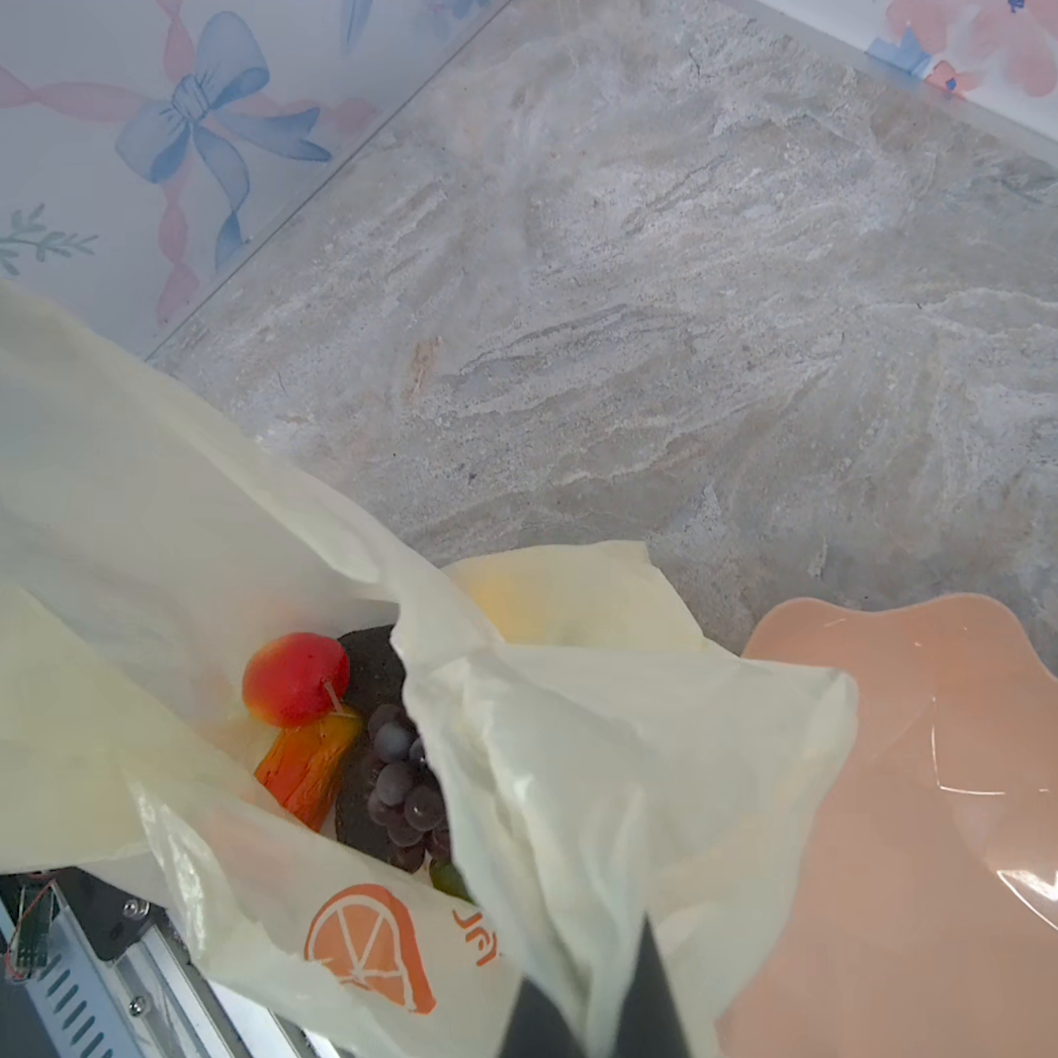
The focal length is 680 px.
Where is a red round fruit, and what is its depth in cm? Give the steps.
Position in the image: (295, 672)
Edge pixels: (276, 640), (315, 719)
Span in pixels = √((315 − 276)² + (719 − 640)²) = 88 px
True span ≈ 4.8 cm
Depth = focal length × true span / span in pixels = 680 × 4.8 / 88 = 37.1 cm
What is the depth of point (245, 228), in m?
0.646
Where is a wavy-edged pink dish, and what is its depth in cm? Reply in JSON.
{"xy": [997, 971], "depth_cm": 32.6}
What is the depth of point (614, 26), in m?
0.600
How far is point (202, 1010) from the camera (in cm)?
40.2
